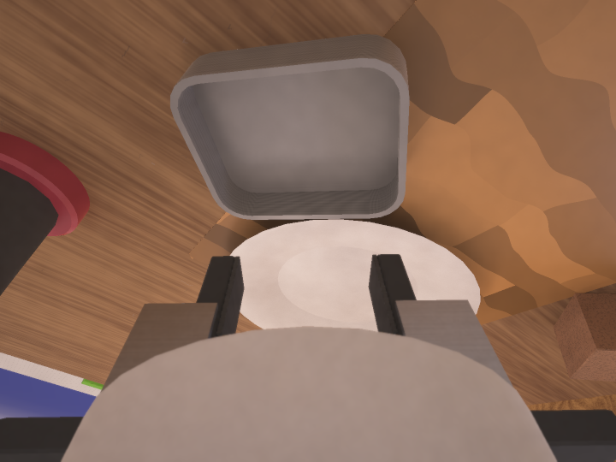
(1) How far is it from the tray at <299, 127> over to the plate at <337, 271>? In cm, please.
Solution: 13.9 cm.
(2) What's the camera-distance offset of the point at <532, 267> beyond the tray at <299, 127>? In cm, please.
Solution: 6.7 cm.
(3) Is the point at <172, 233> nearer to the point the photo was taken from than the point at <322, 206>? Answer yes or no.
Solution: No.
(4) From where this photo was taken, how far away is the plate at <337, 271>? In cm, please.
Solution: 30.2 cm.
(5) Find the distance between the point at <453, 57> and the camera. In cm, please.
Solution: 16.6 cm.
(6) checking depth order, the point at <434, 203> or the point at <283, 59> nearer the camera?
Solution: The point at <283, 59>.
